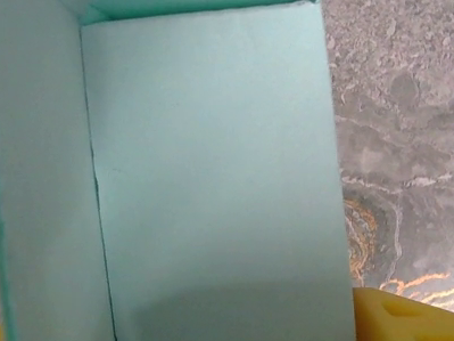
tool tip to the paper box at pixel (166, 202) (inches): 1.4
